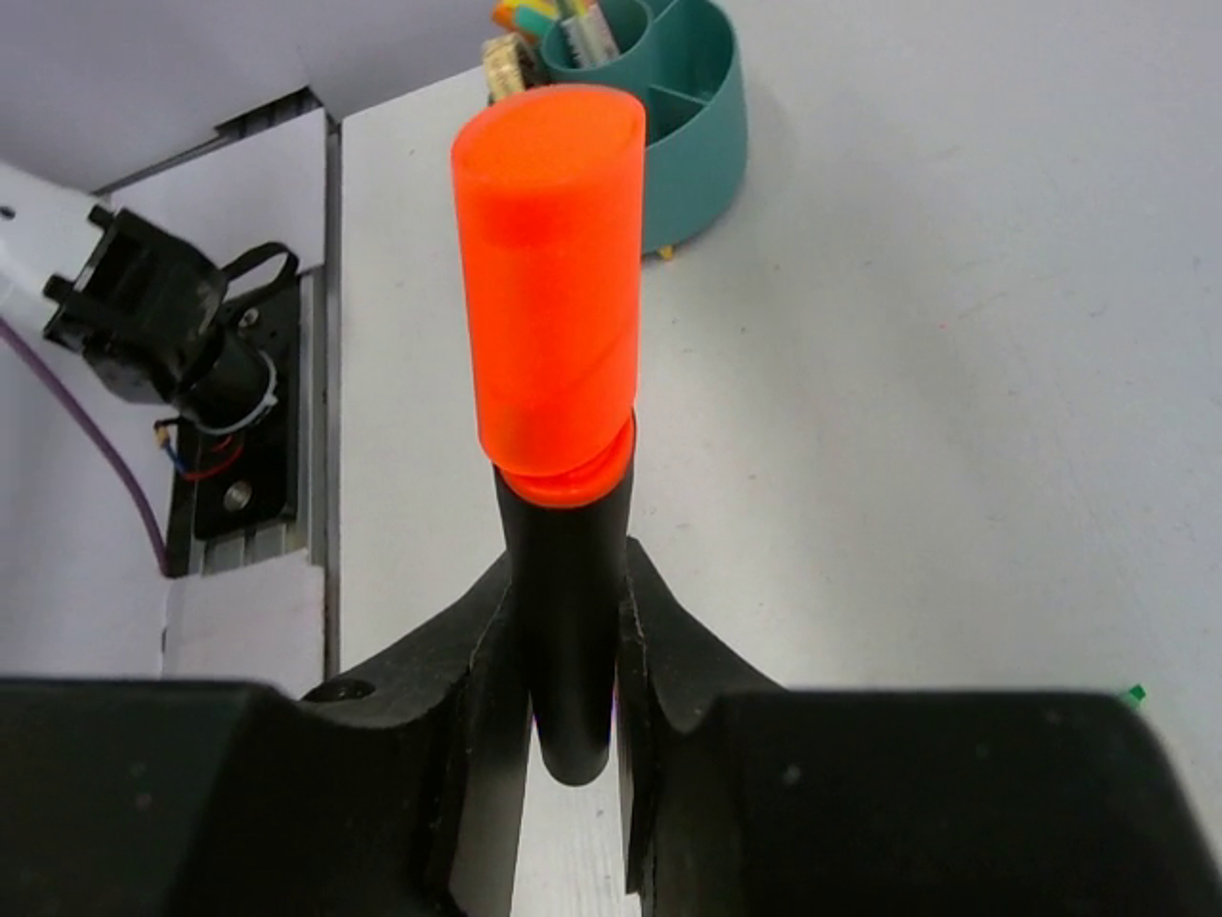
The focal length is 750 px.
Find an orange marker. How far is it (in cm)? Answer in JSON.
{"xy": [548, 163], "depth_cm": 5.8}
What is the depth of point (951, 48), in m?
0.494
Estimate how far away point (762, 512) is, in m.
0.389
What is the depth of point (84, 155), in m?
0.676
